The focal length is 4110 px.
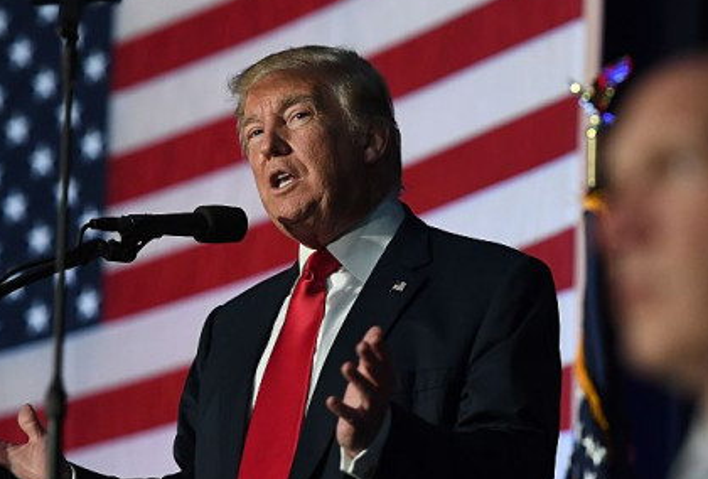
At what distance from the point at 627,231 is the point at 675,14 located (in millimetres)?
7916

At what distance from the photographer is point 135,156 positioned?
531 inches

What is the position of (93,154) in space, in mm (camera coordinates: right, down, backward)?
(-869, -284, -13705)

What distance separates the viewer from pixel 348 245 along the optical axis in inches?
262

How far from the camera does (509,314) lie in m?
6.16

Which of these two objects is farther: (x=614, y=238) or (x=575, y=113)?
(x=575, y=113)

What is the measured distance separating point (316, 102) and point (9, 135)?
7403 millimetres

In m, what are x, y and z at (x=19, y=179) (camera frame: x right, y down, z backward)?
(-1.15, -0.20, -14.06)

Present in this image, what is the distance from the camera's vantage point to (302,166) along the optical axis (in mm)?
6737

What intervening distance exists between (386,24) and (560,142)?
1412 mm

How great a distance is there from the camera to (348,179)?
6.74 meters

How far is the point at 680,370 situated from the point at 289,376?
3.77 metres

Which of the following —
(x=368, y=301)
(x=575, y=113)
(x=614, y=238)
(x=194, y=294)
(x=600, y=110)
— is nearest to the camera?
(x=614, y=238)

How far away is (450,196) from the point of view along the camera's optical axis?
11446 mm

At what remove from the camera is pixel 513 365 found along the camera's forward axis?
6.04 m

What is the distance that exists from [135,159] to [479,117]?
2.34 m

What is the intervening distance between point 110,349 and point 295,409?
23.1ft

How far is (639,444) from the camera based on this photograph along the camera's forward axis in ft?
33.4

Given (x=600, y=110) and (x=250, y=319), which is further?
(x=600, y=110)

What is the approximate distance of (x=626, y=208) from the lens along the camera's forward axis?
2.69m

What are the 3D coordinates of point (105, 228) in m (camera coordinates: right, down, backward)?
(-0.36, -0.02, -5.94)

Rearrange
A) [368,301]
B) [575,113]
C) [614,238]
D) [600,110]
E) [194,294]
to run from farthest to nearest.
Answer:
[194,294]
[575,113]
[600,110]
[368,301]
[614,238]

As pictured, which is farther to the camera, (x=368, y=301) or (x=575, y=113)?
(x=575, y=113)
